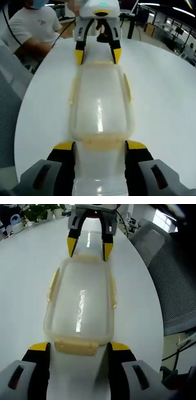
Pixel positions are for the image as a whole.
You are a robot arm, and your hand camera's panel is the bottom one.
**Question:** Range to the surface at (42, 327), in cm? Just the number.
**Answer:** 11.4

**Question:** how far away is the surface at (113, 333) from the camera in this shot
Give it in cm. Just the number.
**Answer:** 13.2

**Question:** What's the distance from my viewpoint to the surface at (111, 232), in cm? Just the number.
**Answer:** 14.1

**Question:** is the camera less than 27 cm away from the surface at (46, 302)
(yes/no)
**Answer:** yes

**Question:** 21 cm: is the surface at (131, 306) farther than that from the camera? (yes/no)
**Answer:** no

